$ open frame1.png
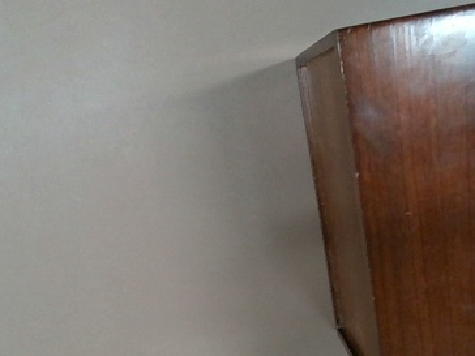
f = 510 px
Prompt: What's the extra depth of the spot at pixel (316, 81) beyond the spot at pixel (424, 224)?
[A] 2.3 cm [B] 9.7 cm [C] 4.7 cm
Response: B

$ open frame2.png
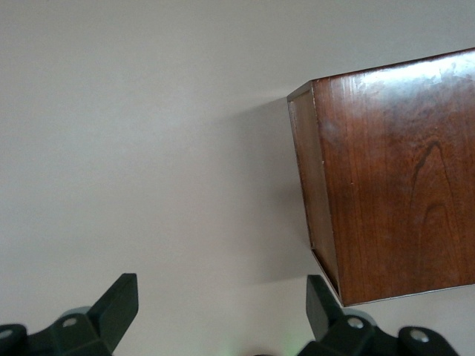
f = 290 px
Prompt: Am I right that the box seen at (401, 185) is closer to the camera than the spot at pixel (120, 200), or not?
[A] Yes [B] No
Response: A

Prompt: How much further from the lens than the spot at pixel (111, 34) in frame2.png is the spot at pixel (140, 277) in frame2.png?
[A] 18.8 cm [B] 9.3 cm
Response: B

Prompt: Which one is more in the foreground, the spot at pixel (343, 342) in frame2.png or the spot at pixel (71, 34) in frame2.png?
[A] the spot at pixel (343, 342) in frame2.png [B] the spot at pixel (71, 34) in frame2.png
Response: A

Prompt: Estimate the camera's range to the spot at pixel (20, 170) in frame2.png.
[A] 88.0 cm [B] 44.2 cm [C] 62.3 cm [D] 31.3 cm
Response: C

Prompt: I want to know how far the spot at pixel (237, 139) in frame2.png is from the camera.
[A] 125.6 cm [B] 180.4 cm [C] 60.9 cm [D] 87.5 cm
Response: C

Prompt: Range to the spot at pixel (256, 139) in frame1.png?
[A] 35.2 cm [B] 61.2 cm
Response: B

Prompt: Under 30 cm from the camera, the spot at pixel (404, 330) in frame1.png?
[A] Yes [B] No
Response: B

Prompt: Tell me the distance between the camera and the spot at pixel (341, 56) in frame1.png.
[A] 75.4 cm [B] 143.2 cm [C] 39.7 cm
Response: C

